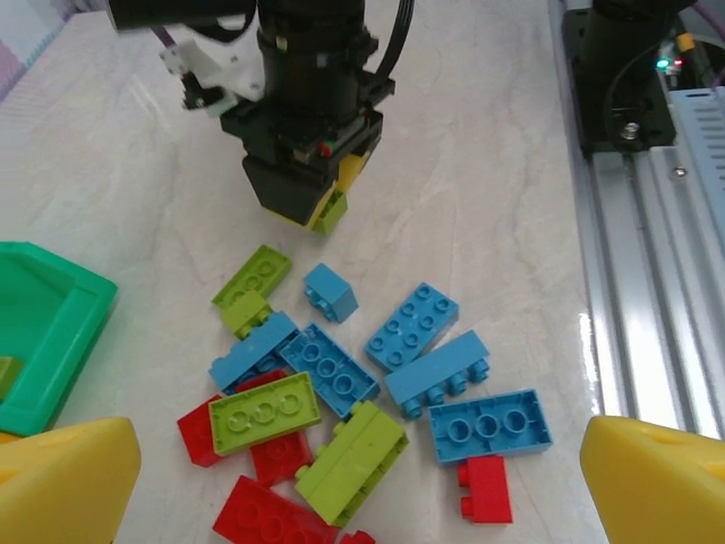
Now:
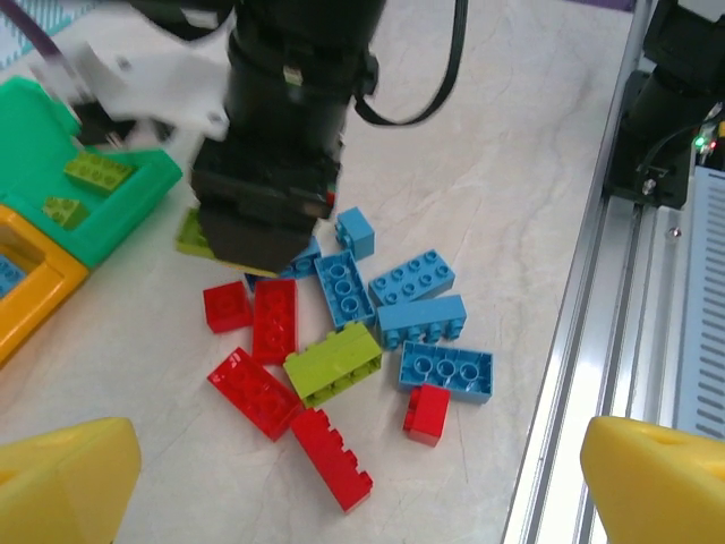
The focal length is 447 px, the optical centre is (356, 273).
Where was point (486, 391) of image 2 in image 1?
[544, 440]
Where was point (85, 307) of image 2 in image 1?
hidden
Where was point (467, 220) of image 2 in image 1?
[448, 233]
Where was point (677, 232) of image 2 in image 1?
[682, 171]
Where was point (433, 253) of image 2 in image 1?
[424, 287]
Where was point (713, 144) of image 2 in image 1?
[677, 62]
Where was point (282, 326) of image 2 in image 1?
[283, 432]
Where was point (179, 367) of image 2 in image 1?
[177, 523]
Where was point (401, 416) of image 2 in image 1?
[455, 500]
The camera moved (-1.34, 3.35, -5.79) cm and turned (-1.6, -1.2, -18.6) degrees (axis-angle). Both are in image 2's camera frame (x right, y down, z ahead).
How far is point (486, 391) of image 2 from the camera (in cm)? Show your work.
Same point in image 1: (544, 440)
Lens distortion: small
Corrected for the turn = (544, 440) rotated by (1.6, 1.2, 18.6) degrees = (492, 480)
Shift in y = 480 - 391 = 89 px
Pixels from centre = 480 - 273 = 207 px
Depth = (focal length * move down - pixels from centre * move ahead) / shift = (447 * 3.35 - 207 * (-5.79)) / 89 = (1497.45 - (-1198.53)) / 89 = 2695.98 / 89 = 30.3 cm
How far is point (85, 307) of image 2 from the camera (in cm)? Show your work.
Same point in image 1: hidden, so can't triangulate
Depth by eye ~ 37.1 cm
